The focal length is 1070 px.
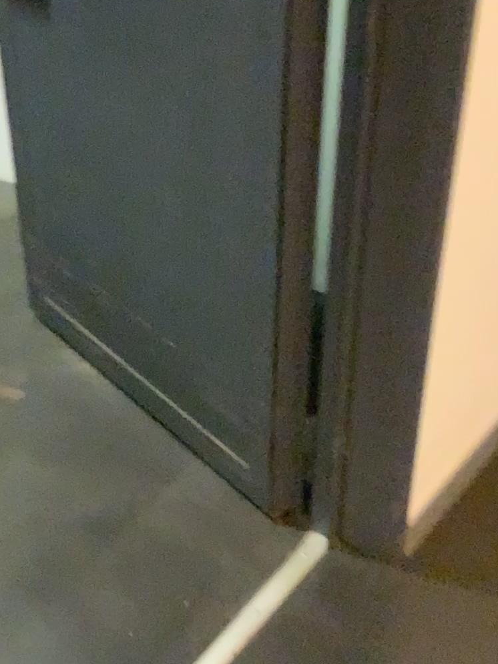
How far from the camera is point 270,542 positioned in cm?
187

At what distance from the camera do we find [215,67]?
156cm

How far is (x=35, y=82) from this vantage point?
6.62 ft

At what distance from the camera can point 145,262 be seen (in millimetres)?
1944

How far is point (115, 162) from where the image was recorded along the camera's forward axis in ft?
6.21

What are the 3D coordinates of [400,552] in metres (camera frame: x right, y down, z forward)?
(0.26, 0.37, 1.85)

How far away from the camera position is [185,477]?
202cm

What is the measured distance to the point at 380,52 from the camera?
54.3 inches

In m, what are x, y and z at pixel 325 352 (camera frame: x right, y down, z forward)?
(0.12, 0.03, 1.70)

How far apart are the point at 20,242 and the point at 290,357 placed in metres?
0.90

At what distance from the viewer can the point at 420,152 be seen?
4.65ft

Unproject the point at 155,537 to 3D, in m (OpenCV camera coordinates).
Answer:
(-0.16, 0.36, 1.89)

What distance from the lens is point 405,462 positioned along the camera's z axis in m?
1.74
